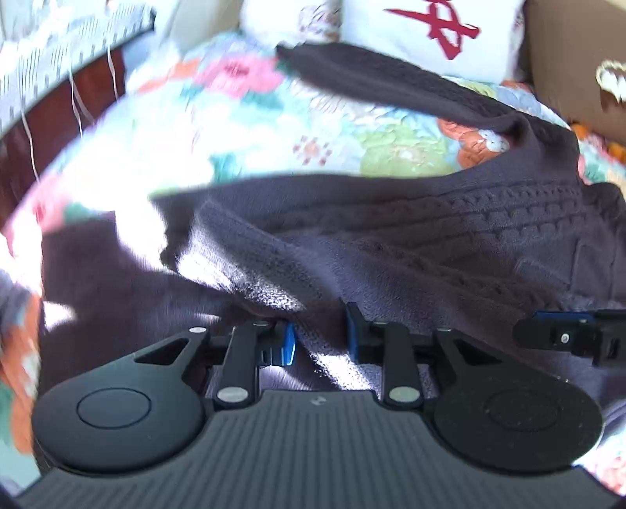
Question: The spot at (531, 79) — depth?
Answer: 0.451 m.

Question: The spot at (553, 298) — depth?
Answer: 0.188 m.

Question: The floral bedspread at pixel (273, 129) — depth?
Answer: 0.329 m.

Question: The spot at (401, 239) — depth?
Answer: 0.235 m.

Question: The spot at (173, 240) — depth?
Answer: 0.213 m.

